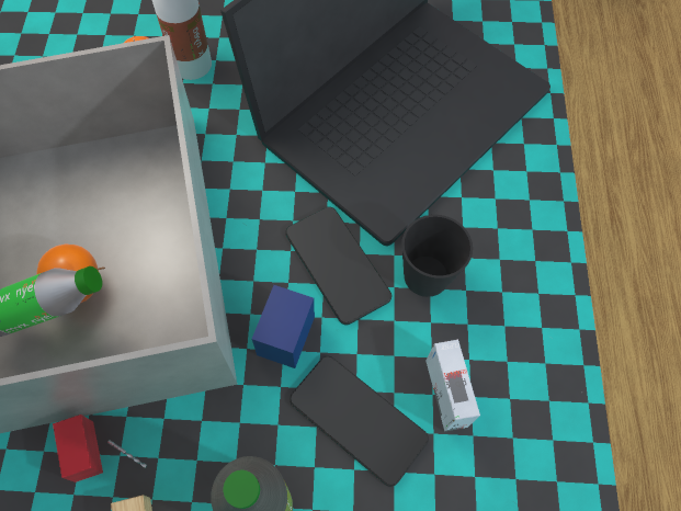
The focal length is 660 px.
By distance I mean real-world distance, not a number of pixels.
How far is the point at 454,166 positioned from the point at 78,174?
52.3 centimetres

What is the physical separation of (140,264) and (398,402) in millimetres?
373

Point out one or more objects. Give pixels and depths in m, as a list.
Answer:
- box (452, 385): 0.726 m
- phone (338, 265): 0.850 m
- laptop (374, 97): 0.959 m

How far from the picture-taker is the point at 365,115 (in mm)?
945

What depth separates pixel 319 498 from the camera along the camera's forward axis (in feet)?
2.422

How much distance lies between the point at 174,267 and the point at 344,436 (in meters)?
0.307

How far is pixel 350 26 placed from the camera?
0.927 meters

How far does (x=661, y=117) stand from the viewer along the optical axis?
1937 mm

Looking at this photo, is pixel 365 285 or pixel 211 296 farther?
pixel 365 285

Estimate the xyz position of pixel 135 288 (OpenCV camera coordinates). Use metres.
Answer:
(-0.264, 0.043, 0.835)

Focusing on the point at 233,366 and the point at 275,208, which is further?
the point at 275,208

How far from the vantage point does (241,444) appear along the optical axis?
760 millimetres

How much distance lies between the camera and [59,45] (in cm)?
100.7

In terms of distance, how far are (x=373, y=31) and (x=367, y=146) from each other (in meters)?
0.186

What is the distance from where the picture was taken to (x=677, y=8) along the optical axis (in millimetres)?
2115

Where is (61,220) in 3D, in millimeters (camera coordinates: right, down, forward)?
(-378, -47, 874)

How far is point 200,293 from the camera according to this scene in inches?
32.88

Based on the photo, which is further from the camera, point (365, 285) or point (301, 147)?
point (301, 147)
